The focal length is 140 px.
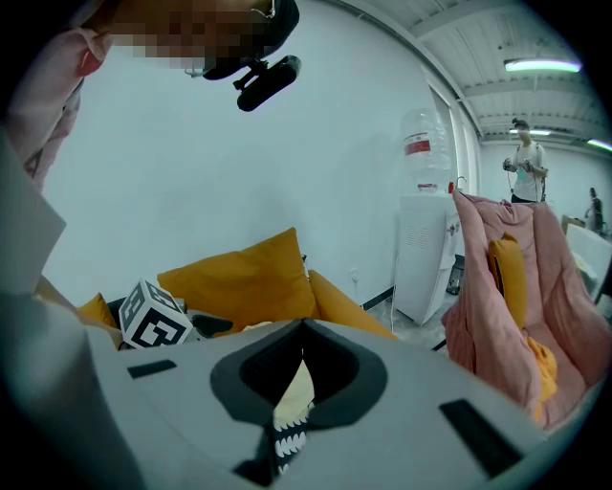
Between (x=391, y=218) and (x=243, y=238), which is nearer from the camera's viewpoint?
(x=243, y=238)

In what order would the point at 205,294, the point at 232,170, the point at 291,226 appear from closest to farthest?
the point at 205,294 → the point at 232,170 → the point at 291,226

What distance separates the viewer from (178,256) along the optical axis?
46.9cm

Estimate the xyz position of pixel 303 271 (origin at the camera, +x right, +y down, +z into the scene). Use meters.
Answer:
(-0.009, 0.088, 0.487)

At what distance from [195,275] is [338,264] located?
25.50 inches

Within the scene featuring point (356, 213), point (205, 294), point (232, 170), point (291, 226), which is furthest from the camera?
point (356, 213)

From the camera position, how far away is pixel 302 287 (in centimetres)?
47.4

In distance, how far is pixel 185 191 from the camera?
42.5 cm

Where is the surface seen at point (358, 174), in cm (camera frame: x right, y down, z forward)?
(26.8, -36.5, 67.9)

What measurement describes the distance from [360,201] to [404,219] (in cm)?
31.5

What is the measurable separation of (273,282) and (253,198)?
0.331 metres

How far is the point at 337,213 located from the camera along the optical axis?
0.691 m

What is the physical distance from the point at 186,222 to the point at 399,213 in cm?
116.7

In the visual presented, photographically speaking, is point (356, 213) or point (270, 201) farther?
point (356, 213)

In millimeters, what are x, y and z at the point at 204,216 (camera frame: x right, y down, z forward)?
(-386, -109, 477)

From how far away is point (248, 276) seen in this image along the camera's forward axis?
1.362 feet

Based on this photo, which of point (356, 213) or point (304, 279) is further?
point (356, 213)

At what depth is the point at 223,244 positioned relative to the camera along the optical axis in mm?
531

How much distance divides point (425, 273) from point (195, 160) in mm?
1233

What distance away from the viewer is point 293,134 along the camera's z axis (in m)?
0.516

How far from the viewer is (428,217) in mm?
615

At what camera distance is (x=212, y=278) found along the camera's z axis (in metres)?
0.386

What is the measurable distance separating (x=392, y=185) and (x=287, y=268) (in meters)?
0.822
